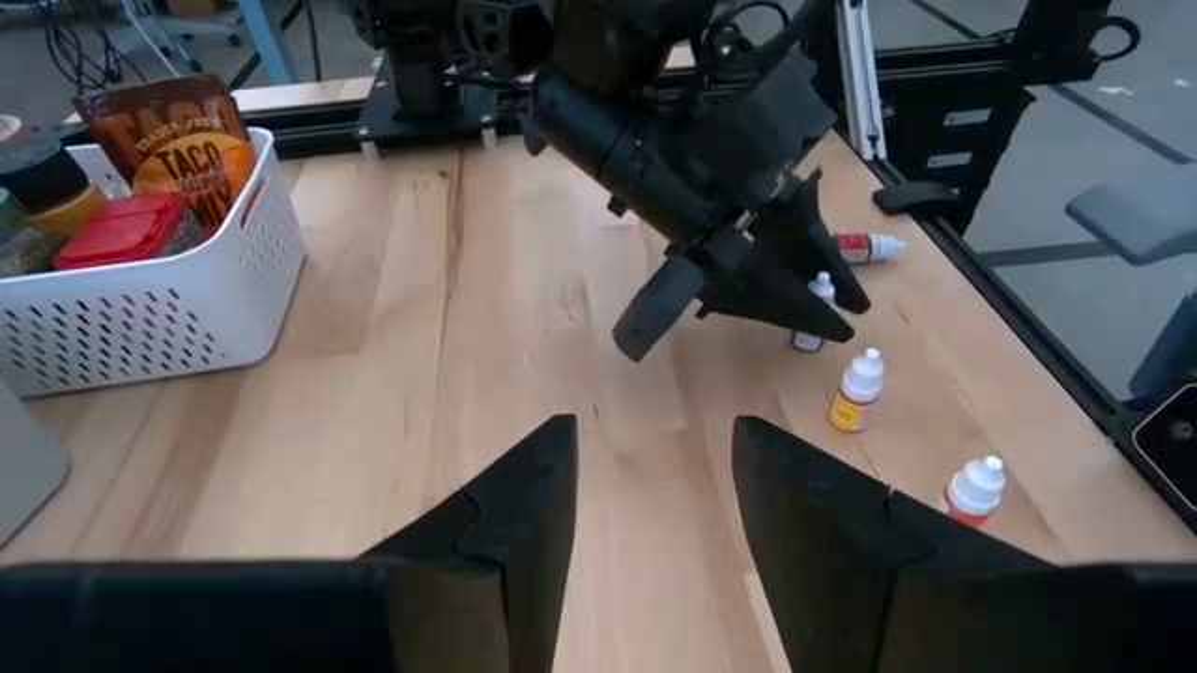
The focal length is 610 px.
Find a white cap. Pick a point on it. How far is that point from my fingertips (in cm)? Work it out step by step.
Where the fingertips would meet: at (659, 447), depth ≈ 11.0 cm
White cap: at (979, 483), depth ≈ 23.9 cm
Ahead = object depth − fingertip depth = 23.9 − 11.0 = 12.9 cm
Right of the fingertips ≈ 13.9 cm
Down from the fingertips ≈ 3.7 cm
Total distance = √(ahead² + right² + down²) = √(12.9² + 13.9² + 3.7²) = 19.3 cm
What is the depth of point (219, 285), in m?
0.32
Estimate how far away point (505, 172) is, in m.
0.51
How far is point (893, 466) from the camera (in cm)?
29.2
